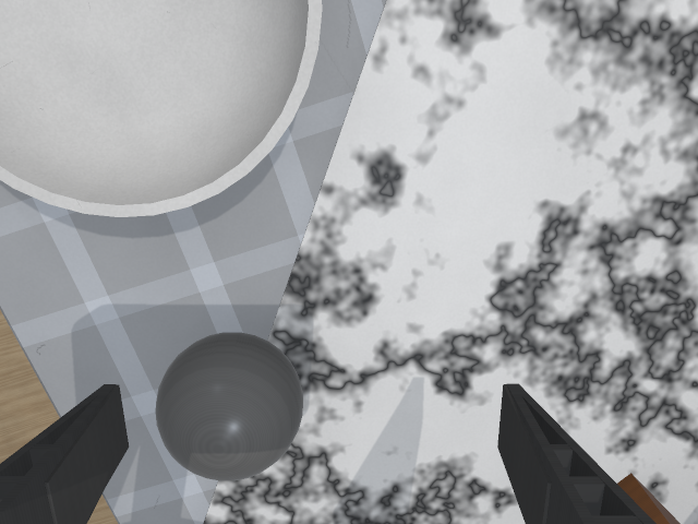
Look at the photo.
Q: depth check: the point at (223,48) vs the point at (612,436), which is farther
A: point at (612,436)
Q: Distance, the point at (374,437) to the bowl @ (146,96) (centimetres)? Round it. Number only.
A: 12
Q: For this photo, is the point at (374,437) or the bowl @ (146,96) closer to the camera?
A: bowl @ (146,96)
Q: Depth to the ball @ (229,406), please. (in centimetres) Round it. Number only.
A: 14
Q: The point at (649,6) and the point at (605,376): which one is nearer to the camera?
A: point at (649,6)
